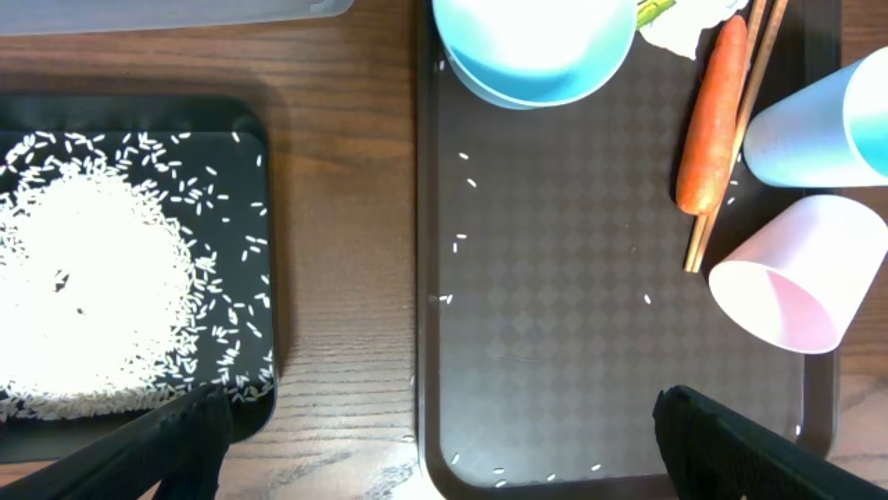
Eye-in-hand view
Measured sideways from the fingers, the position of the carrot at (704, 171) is 166mm right.
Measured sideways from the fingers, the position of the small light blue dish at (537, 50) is 59mm right.
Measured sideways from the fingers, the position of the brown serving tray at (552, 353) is 71mm right.
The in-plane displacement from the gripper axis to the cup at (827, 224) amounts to 227mm right and 31mm down.
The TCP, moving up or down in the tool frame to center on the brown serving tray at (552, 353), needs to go 122mm down.
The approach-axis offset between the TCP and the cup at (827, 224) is 176mm.
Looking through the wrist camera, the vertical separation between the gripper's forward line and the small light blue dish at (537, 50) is 60mm up.
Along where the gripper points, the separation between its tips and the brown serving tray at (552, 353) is 170mm.
